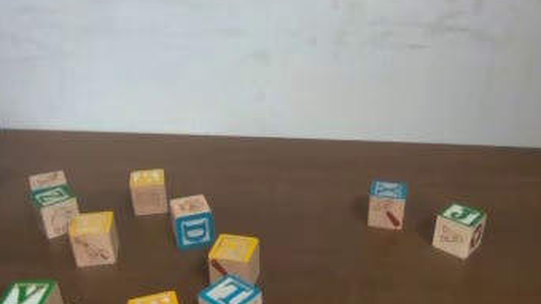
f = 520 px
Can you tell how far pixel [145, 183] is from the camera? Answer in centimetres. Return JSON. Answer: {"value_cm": 47}
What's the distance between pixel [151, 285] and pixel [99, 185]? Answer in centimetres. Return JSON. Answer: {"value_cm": 19}
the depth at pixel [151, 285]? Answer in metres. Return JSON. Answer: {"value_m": 0.38}
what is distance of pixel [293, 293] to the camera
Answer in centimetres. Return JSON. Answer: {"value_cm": 37}
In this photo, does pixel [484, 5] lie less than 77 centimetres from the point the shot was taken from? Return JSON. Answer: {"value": true}
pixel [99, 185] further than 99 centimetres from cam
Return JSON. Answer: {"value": false}
